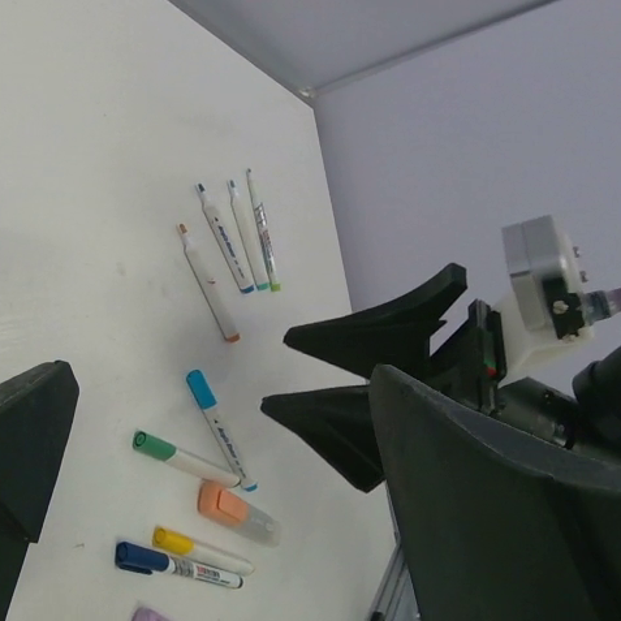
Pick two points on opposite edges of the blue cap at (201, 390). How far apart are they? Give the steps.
True span ~ 3.3 cm
Opposite edges: (191, 371), (210, 408)
Apparent span = sqrt((210 - 191)**2 + (408 - 371)**2) = 42 px
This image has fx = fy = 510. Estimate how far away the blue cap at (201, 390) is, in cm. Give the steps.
Distance from the camera = focal length * true span / apparent span = 510 * 3.3 / 42 = 40.1 cm
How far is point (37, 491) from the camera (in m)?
0.12
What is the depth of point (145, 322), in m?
0.35
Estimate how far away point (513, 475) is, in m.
0.07
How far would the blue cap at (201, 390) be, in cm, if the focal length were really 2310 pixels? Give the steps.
Distance from the camera = focal length * true span / apparent span = 2310 * 3.3 / 42 = 181.5 cm
